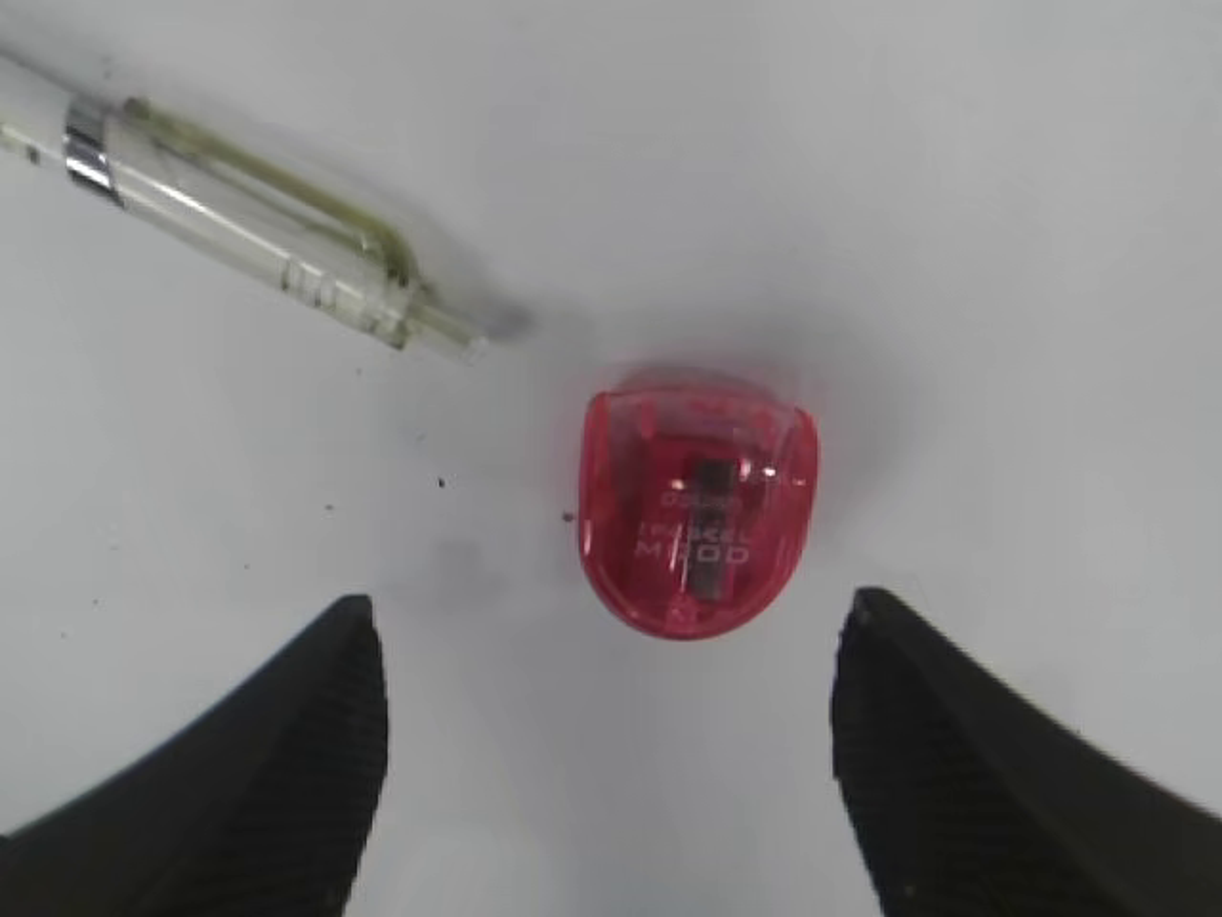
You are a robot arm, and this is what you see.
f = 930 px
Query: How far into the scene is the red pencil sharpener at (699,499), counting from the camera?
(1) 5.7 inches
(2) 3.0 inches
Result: 1
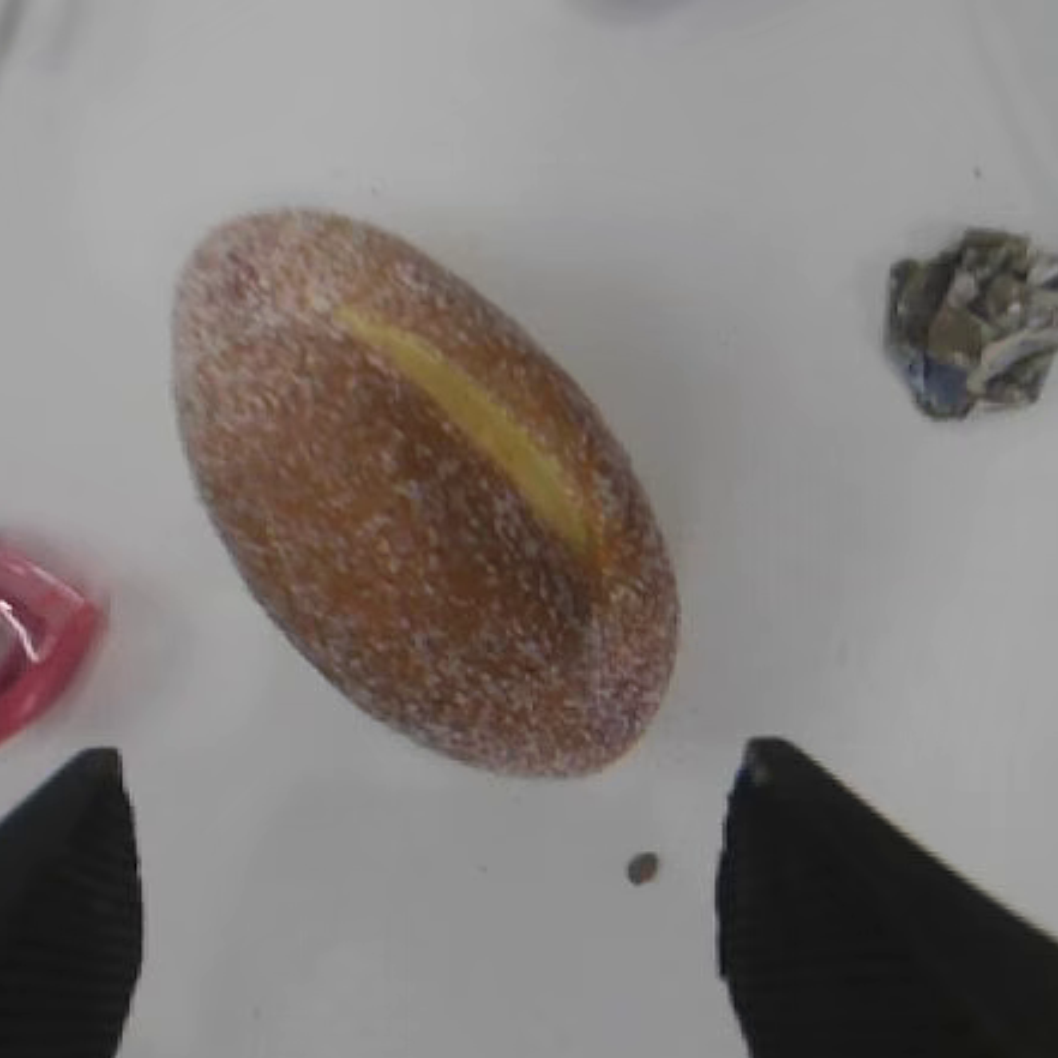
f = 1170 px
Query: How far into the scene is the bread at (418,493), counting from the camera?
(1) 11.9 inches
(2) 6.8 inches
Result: 2
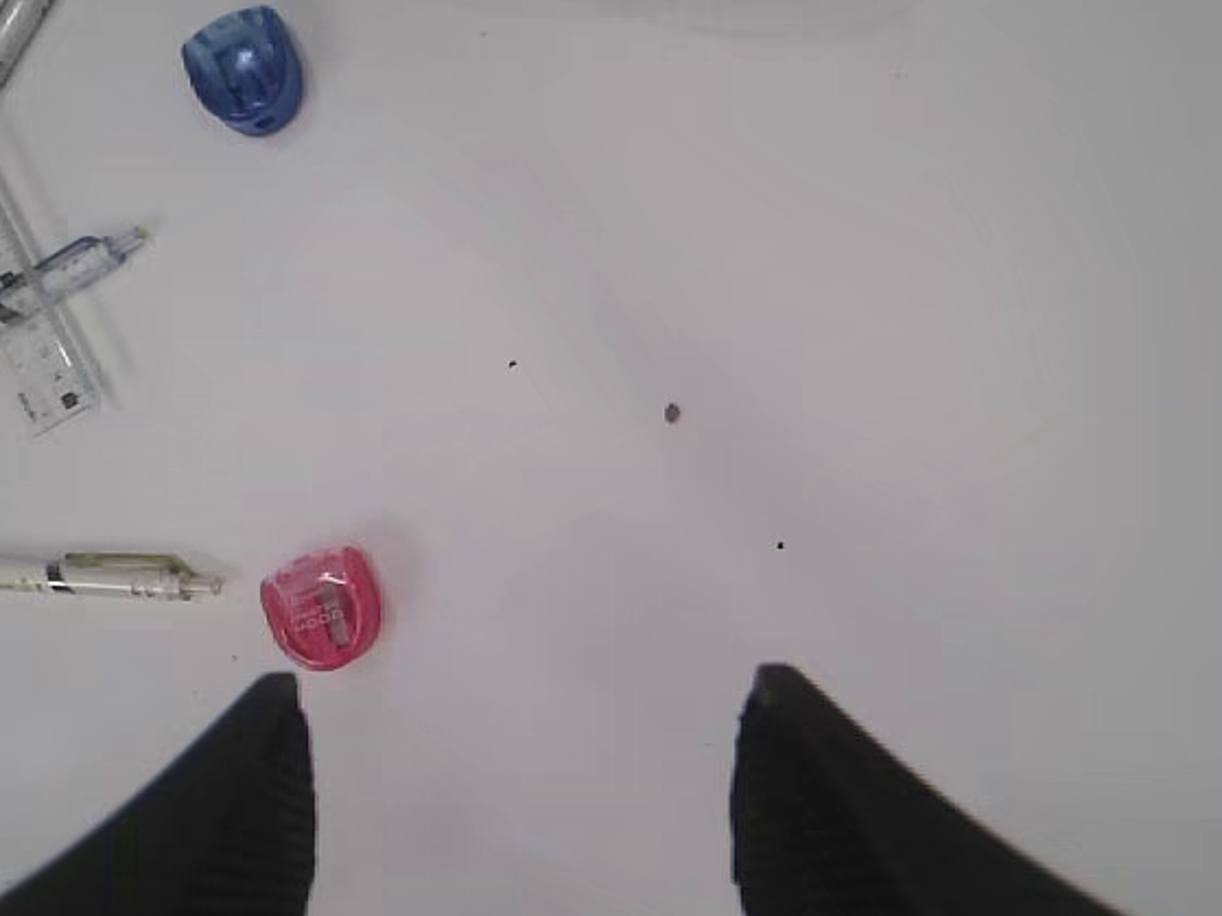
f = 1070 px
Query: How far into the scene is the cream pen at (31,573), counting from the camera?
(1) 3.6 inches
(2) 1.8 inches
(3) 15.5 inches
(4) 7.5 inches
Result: 3
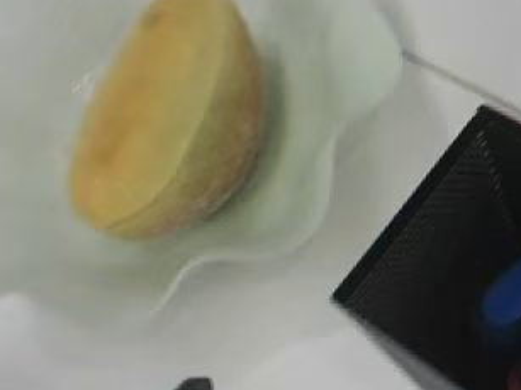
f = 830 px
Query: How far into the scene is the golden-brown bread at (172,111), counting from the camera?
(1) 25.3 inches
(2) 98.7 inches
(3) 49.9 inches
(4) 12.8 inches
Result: 4
